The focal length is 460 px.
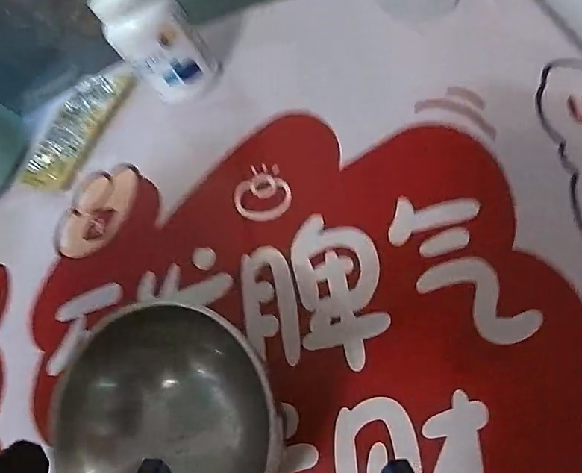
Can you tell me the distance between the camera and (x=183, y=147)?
301 mm

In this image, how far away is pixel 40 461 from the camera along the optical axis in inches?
5.19

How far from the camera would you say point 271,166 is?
0.269m

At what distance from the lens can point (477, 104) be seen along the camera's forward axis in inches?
9.76

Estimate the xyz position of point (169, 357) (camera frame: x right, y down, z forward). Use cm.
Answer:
(-5.1, 5.0, 18.2)

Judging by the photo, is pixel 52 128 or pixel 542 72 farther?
pixel 52 128

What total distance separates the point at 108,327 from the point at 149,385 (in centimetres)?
3.2

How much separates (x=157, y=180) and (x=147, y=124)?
0.059 meters

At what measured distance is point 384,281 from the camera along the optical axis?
218 millimetres

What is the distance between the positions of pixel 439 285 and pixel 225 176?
142mm

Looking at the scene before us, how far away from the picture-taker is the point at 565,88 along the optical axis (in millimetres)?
236

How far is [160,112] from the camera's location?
1.072ft

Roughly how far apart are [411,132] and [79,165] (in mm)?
246

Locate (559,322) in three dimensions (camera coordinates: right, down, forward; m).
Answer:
(0.125, 0.033, 0.184)

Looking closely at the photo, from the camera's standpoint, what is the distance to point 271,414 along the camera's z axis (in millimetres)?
150

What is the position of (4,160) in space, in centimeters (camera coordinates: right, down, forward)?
(-25.4, -8.4, 35.3)

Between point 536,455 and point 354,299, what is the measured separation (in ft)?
0.374

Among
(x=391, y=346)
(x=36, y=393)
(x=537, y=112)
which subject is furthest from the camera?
(x=36, y=393)

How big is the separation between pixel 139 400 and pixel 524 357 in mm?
174

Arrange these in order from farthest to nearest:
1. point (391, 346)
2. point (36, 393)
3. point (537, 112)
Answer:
point (36, 393)
point (537, 112)
point (391, 346)

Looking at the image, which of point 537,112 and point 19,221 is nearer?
point 537,112

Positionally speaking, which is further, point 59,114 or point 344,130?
point 59,114

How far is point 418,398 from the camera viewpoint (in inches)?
7.43
